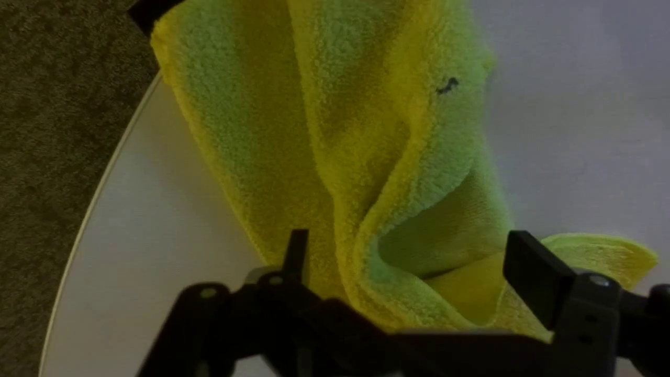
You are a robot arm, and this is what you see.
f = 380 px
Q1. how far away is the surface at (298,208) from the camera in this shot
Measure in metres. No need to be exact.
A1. about 0.21 m

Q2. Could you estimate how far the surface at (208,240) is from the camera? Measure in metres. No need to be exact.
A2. about 0.22 m

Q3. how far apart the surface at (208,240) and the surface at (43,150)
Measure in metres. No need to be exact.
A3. about 1.01 m

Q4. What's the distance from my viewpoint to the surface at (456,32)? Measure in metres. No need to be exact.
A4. about 0.16 m

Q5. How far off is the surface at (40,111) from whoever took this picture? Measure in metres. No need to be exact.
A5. about 0.94 m

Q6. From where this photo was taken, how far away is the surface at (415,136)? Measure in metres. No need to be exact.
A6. about 0.17 m

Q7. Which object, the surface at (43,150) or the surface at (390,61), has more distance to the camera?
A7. the surface at (43,150)

